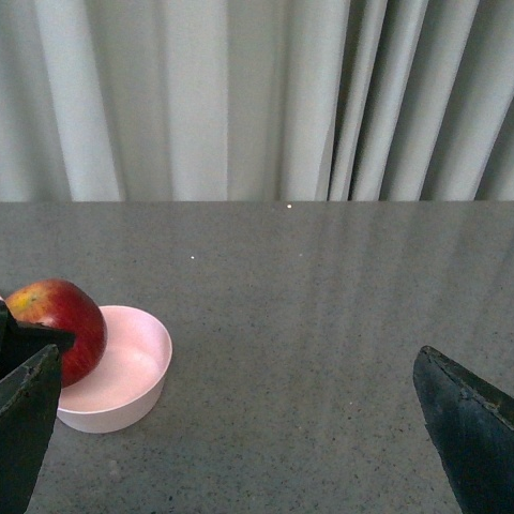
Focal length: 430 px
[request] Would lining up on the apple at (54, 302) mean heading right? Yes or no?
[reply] No.
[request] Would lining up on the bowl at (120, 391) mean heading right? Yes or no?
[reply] No.
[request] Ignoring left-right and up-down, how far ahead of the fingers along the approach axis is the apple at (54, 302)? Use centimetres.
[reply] Close to 19.1 centimetres.
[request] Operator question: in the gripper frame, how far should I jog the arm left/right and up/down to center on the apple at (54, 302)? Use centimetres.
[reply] It's 12.2 centimetres left and 12.0 centimetres down in the gripper's frame.
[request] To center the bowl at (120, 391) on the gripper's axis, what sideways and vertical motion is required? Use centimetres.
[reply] To center the bowl at (120, 391) on the tool axis, the gripper moves 8.2 centimetres left and 21.8 centimetres down.
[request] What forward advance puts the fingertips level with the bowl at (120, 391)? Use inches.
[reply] About 7.6 inches.
